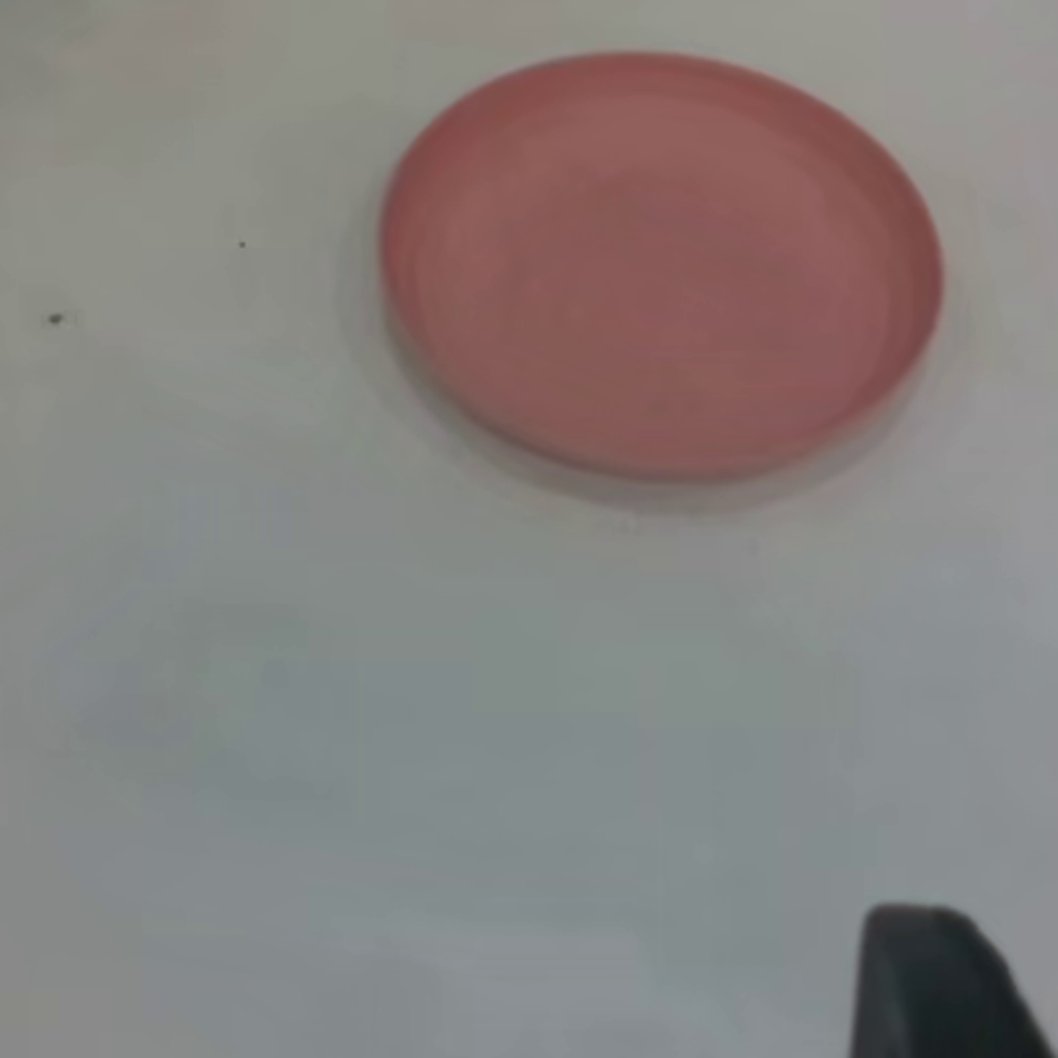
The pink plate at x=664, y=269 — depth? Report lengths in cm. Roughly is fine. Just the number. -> 59
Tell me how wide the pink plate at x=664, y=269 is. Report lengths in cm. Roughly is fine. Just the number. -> 20
